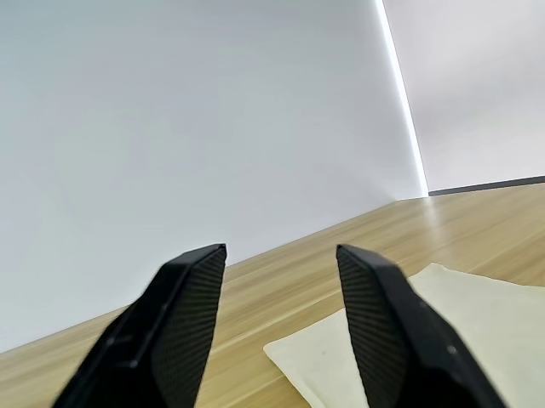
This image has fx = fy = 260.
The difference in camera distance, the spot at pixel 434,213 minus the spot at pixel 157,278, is 0.57 metres.
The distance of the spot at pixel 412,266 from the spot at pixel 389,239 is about 0.15 metres.
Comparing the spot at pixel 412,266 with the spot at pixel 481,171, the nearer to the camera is the spot at pixel 412,266.
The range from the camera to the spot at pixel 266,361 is 0.28 metres.
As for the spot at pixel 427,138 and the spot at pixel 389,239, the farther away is the spot at pixel 427,138.
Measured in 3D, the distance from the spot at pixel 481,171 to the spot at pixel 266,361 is 0.86 metres.
